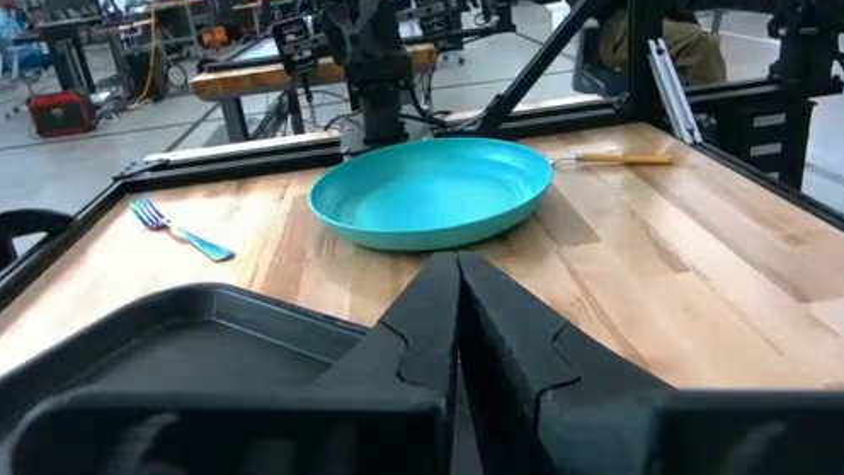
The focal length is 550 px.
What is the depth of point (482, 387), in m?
0.083
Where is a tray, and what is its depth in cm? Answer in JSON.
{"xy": [273, 341], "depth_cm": 40.5}
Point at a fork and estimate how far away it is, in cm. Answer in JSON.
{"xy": [143, 210], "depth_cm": 68.6}
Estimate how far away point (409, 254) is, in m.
0.507
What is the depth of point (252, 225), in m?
0.609
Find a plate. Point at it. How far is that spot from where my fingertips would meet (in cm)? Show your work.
Where the fingertips would meet: at (461, 280), depth ≈ 11.0 cm
Plate: at (427, 194), depth ≈ 62.6 cm
Forward = object depth - fingertip depth = 62.6 - 11.0 = 51.6 cm
Right of the fingertips ≈ 1.0 cm
Down from the fingertips ≈ -0.6 cm
Total distance = sqrt(forward^2 + right^2 + down^2) = sqrt(51.6^2 + 1.0^2 + (-0.6)^2) = 51.6 cm
